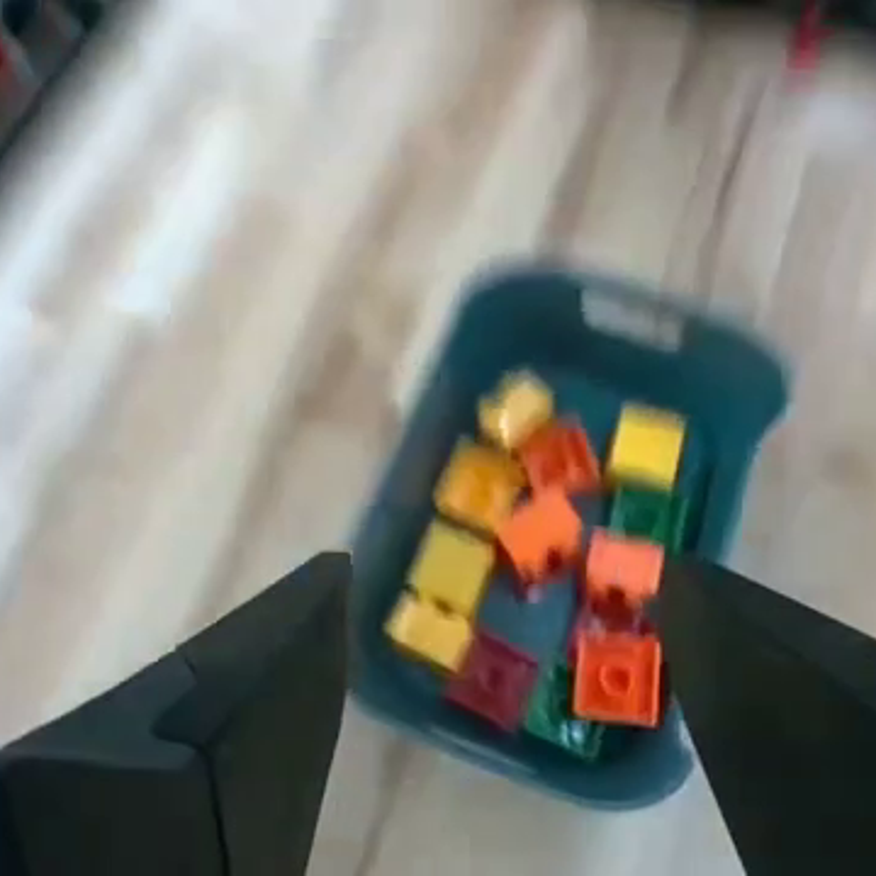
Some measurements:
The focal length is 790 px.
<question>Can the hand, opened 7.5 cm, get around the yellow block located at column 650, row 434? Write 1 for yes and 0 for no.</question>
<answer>1</answer>
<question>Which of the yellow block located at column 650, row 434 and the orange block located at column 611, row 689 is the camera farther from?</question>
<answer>yellow block</answer>
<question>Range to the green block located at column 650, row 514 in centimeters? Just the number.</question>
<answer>36.0</answer>
